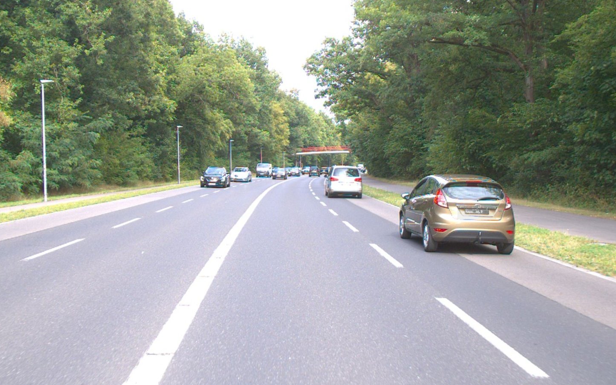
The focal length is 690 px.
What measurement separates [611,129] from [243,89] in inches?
1935

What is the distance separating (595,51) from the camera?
1034 inches

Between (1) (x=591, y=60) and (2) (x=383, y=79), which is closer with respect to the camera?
(1) (x=591, y=60)

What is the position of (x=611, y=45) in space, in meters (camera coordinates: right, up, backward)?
(11.48, 5.30, -26.31)

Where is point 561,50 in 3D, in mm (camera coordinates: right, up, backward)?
(12758, 6803, -34954)

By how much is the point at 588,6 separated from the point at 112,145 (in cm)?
3431

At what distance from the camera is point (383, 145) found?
249ft

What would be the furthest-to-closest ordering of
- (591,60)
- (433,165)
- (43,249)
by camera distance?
(433,165), (591,60), (43,249)

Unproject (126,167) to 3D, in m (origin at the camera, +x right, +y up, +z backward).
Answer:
(-14.19, 1.90, -53.47)

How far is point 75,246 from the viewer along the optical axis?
42.3ft

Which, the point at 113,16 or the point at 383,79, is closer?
the point at 113,16

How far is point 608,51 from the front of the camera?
94.0 ft

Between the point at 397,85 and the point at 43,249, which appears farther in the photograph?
the point at 397,85

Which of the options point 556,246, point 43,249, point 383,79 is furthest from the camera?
point 383,79

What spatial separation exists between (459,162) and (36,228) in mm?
34421

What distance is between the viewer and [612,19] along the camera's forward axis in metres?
25.6

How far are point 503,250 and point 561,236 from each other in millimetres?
2885

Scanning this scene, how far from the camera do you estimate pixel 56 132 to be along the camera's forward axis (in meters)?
35.7

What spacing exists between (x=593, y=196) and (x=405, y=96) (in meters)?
38.0

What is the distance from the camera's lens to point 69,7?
36172 mm

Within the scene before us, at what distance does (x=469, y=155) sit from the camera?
44070 millimetres

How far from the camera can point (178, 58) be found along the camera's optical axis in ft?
252

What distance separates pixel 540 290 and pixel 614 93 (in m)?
17.4
